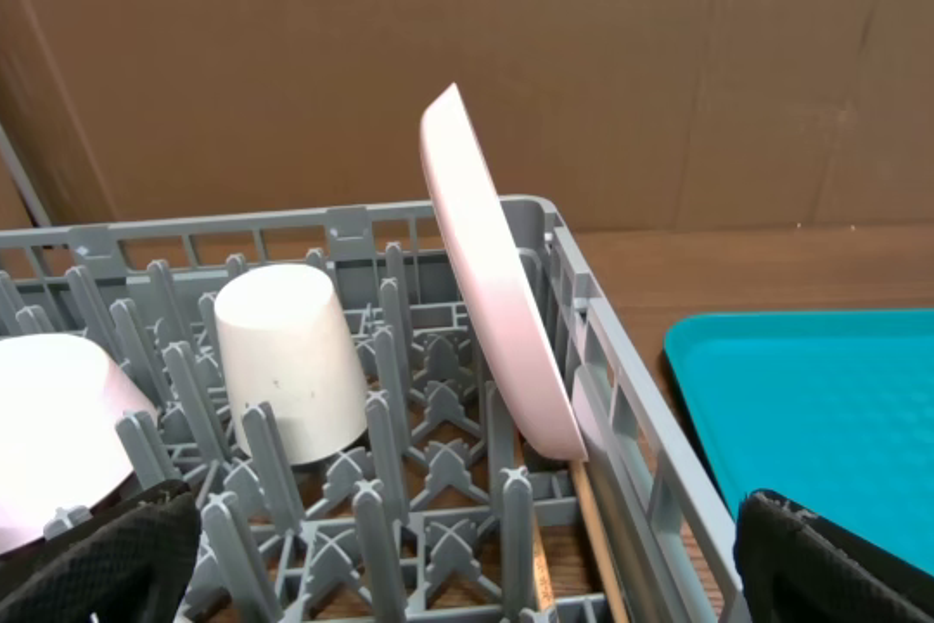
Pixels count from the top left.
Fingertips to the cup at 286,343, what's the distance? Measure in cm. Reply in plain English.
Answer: That's about 18.3 centimeters.
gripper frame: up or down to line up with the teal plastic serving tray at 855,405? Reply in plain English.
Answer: Move the gripper down.
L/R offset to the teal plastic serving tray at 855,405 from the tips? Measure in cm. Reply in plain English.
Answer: It comes to 24.0 centimeters right.
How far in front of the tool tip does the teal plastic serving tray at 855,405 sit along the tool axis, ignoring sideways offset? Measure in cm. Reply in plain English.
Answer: Approximately 21.6 centimeters.
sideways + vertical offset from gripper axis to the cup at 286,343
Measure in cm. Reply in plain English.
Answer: Go 8.4 centimeters left and 5.3 centimeters down.
